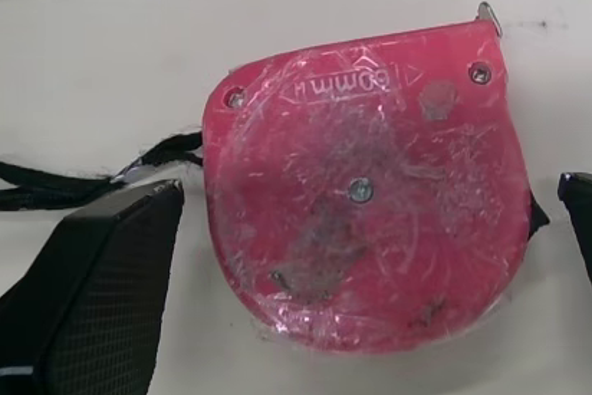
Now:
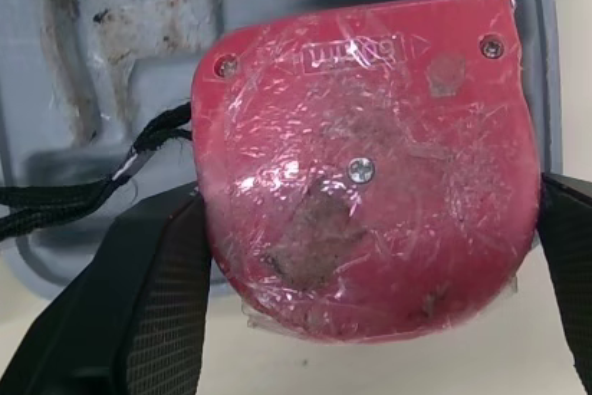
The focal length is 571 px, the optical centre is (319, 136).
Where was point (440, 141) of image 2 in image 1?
moved
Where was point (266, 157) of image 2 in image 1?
moved
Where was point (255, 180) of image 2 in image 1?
moved
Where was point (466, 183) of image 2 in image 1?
moved
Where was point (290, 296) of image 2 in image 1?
moved
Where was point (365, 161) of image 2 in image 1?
moved
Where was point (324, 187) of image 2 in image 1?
moved
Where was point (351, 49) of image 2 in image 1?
moved
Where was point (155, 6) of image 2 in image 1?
out of view
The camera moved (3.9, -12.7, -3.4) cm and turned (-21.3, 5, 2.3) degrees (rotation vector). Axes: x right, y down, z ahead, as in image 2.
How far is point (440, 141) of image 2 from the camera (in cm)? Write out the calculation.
In image 1: it moved, so can't triangulate
Depth ≈ 9.3 cm
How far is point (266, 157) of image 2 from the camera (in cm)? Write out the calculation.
In image 1: it moved, so can't triangulate
Depth ≈ 9.5 cm
